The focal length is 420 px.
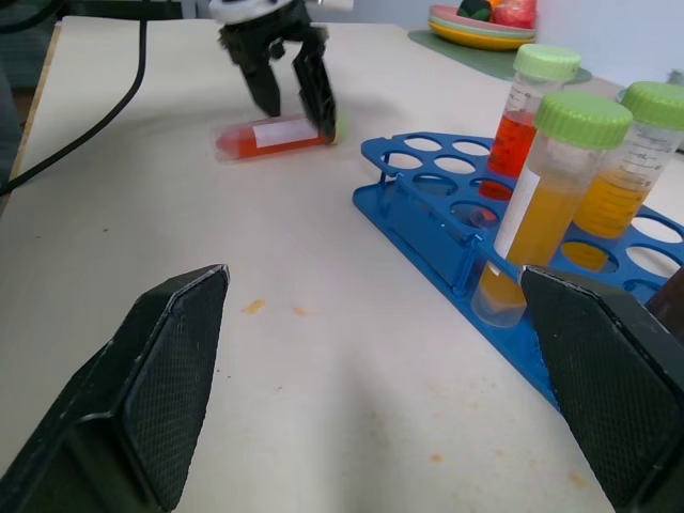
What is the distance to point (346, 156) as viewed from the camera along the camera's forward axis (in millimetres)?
370

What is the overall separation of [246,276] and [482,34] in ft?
2.19

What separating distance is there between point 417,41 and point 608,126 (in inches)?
27.31

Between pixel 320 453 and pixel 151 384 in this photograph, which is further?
pixel 320 453

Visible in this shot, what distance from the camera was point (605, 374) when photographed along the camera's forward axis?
6.9cm

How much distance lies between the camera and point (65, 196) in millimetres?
285

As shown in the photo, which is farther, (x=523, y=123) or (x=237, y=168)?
(x=237, y=168)

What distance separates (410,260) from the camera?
0.27 metres

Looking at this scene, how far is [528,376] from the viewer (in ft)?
0.67

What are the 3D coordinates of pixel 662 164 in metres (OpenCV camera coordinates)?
(0.157, -0.045, 0.201)

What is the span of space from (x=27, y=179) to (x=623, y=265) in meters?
0.38

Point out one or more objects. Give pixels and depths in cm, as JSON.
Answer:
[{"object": "rack", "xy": [428, 204], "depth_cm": 23.9}, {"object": "yellow tube", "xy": [624, 185], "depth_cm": 21.1}, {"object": "red tube", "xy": [280, 135], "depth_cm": 34.5}]

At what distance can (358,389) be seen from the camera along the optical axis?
0.19 m

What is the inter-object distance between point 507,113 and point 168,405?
0.26 m

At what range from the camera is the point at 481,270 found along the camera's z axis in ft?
0.77

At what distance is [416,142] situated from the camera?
1.230ft

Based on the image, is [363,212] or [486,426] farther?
[363,212]

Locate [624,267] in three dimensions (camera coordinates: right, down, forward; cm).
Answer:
(14.5, 0.6, 21.1)
